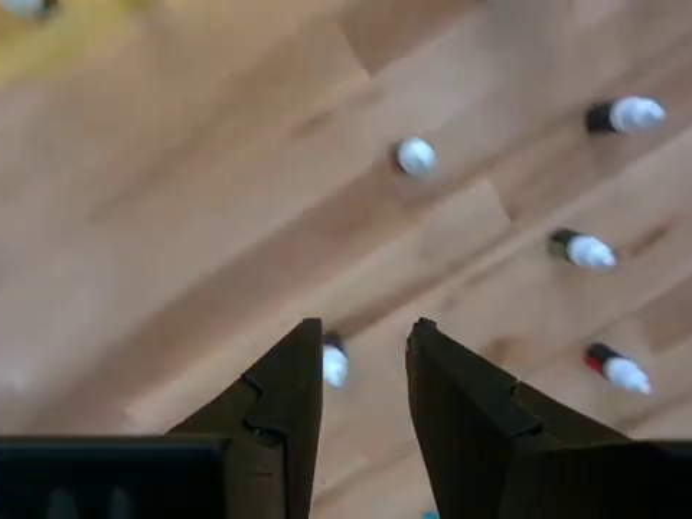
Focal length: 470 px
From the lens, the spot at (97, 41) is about 24.9 centimeters away.
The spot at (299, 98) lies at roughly 26.9 centimeters from the camera.
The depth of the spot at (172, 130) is 26.5 centimeters.
